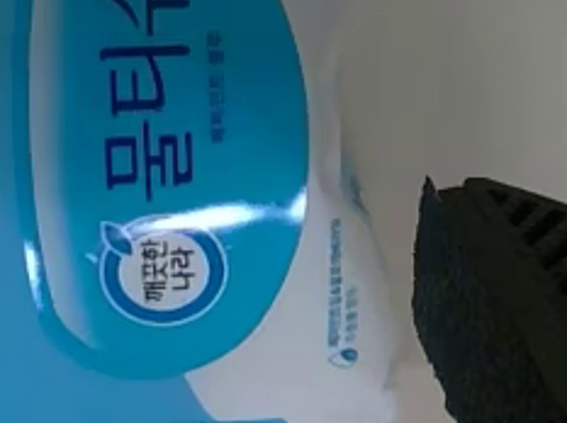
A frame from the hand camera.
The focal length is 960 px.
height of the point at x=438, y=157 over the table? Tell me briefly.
It's 0.0 centimetres up.
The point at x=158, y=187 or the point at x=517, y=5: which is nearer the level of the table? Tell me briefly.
The point at x=517, y=5 is lower.
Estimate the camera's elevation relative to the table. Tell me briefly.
It's 20.3 centimetres up.
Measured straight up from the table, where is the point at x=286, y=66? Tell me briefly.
Its height is 5.8 centimetres.
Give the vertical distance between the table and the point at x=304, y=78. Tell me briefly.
It's 5.8 centimetres up.
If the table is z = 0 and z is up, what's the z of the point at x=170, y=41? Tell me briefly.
It's 5.8 centimetres up.
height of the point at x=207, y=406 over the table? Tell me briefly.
Its height is 4.9 centimetres.
